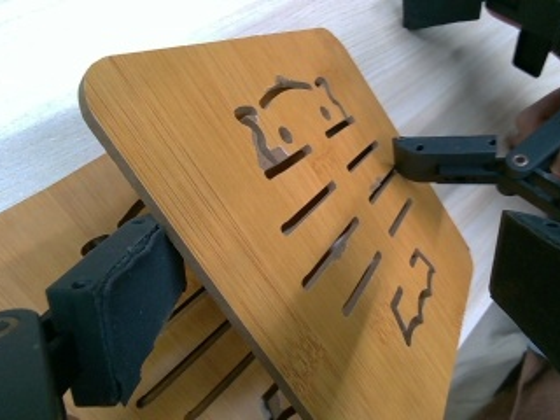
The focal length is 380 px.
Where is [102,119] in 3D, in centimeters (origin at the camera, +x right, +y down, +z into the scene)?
(-3.3, -1.7, 7.3)

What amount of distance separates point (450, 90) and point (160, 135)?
0.196 m

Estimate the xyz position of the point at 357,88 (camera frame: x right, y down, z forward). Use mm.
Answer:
(34, -52, 161)

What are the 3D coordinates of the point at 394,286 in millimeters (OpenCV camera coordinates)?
(41, 27, 131)

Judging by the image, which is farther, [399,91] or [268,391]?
[399,91]

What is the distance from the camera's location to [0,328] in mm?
58

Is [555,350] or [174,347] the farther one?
[174,347]

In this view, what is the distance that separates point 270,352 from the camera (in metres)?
0.089

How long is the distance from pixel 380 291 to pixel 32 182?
122mm

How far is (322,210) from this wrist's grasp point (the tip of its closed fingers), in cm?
1.1

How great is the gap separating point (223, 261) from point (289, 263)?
0.83 inches

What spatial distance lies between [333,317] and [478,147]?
9.0cm

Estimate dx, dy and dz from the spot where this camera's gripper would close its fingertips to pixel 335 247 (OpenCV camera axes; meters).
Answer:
(0.000, 0.005, 0.006)

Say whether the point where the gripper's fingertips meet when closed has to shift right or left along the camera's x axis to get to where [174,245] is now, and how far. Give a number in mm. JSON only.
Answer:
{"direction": "left", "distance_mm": 40}

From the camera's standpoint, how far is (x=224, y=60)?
100mm

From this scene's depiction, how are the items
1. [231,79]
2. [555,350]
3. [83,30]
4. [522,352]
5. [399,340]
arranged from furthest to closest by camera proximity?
[522,352] → [83,30] → [399,340] → [231,79] → [555,350]

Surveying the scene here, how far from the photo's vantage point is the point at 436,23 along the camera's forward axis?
197mm

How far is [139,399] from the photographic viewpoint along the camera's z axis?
0.119 m

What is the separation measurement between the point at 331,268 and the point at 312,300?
1.3 cm

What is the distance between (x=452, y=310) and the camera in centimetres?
15.1

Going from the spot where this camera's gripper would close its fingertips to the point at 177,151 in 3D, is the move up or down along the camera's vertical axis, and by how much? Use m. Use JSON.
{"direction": "up", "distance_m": 0.019}

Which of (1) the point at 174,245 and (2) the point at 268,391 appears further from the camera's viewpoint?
(2) the point at 268,391

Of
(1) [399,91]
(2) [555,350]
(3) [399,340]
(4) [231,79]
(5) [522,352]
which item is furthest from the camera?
(5) [522,352]

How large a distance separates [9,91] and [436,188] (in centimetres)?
19.2

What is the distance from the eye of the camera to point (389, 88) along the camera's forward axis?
0.200 m

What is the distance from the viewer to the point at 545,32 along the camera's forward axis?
165 millimetres

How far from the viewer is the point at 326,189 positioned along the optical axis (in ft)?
0.418
